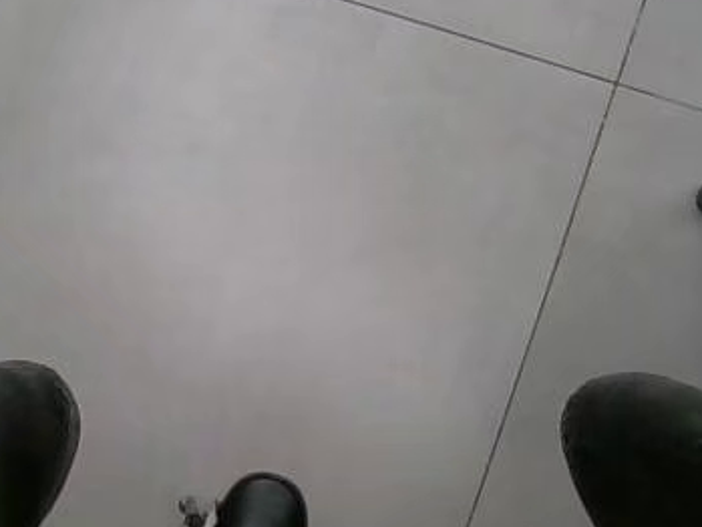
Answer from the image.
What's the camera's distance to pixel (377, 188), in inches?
It's about 25.8 in away.
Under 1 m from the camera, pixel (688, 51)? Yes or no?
Yes.
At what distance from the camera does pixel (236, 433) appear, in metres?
It's roughly 0.620 m from the lens.
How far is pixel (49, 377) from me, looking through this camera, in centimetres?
Approximately 9.8 cm.
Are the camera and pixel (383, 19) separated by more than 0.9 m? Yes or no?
No.
